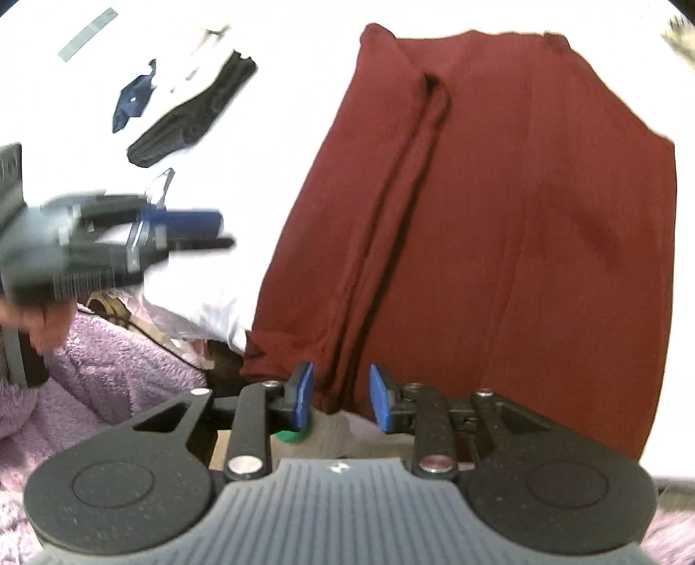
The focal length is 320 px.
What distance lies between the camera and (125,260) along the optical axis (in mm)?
121

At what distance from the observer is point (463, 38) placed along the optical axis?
0.245 metres

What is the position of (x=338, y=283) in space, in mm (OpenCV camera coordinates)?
(-3, -5, 188)

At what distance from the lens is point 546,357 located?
129mm

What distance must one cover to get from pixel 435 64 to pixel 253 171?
0.208 meters

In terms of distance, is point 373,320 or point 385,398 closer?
point 385,398

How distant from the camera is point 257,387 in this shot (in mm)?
93

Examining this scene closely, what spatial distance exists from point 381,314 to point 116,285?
134 millimetres

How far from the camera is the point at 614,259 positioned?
0.126 metres

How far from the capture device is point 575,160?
152 mm

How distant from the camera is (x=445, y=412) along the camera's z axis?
77 mm

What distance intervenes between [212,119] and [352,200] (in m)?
0.365

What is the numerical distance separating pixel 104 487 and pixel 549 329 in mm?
171

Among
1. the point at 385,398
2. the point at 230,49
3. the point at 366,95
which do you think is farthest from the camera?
the point at 230,49

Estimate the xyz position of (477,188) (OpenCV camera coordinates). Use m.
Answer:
(0.082, -0.064, 0.179)

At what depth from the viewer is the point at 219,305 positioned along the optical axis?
255 mm

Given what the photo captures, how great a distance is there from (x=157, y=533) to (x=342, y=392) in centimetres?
13.9

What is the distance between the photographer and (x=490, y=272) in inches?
6.24

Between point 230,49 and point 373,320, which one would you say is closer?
point 373,320

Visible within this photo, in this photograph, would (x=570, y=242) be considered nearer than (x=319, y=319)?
Yes

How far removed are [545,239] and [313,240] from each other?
0.137 metres

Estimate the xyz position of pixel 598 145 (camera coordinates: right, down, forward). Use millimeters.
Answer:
(167, -96, 147)

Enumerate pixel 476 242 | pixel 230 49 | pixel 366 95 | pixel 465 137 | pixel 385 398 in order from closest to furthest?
pixel 385 398, pixel 476 242, pixel 465 137, pixel 366 95, pixel 230 49
